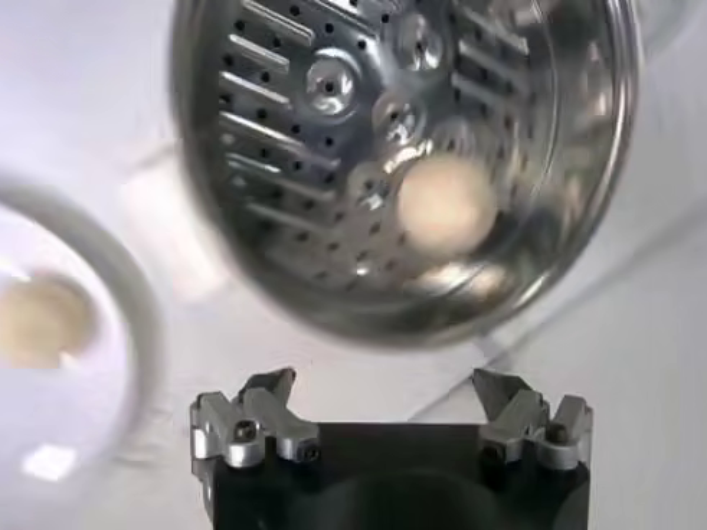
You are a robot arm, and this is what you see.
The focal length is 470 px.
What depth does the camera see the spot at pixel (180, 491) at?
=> Its depth is about 0.493 metres.
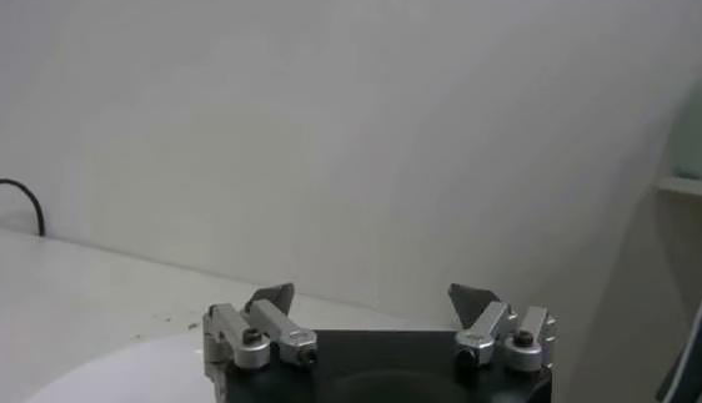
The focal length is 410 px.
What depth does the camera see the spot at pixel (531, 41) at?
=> Its depth is about 0.556 metres.
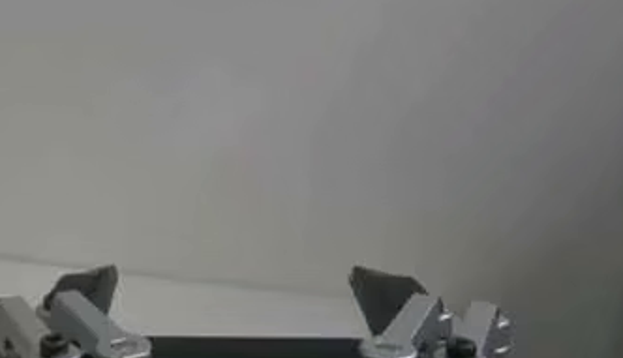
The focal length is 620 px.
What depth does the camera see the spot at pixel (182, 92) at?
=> Its depth is about 0.652 metres.
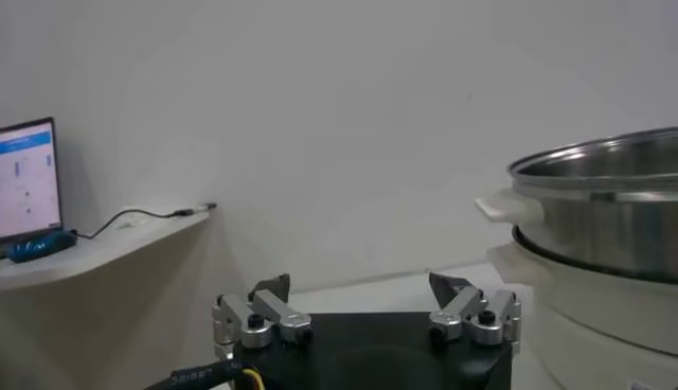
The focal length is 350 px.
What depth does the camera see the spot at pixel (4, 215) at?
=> Its depth is about 0.737 metres.
